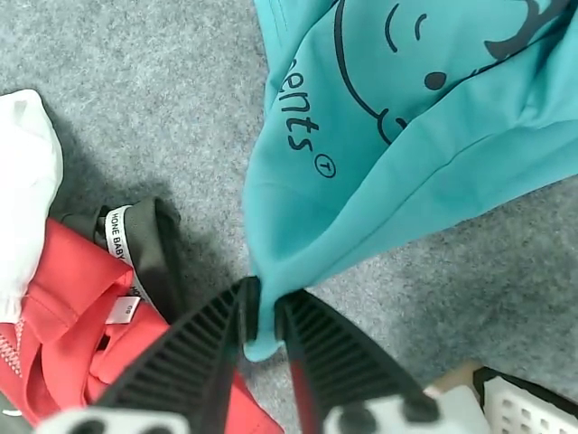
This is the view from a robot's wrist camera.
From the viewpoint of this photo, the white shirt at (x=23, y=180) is 7.7 inches away.
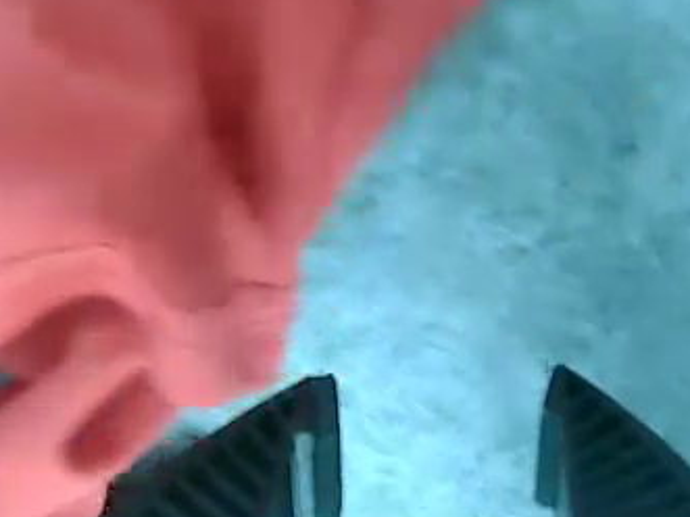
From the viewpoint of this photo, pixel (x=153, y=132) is 5.6 inches away.
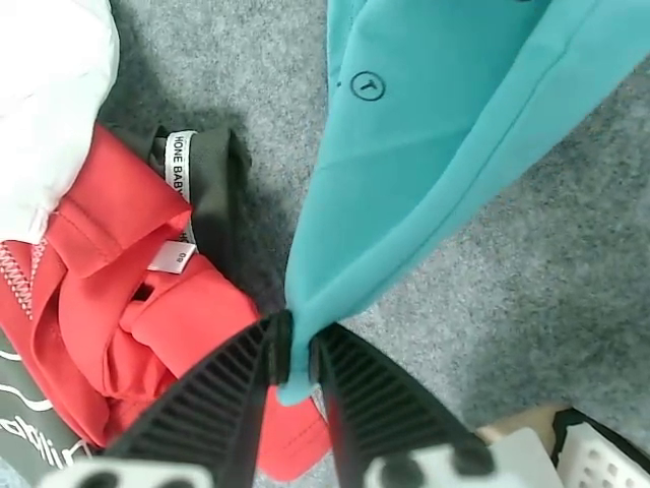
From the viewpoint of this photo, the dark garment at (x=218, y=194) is 7.0 inches away.
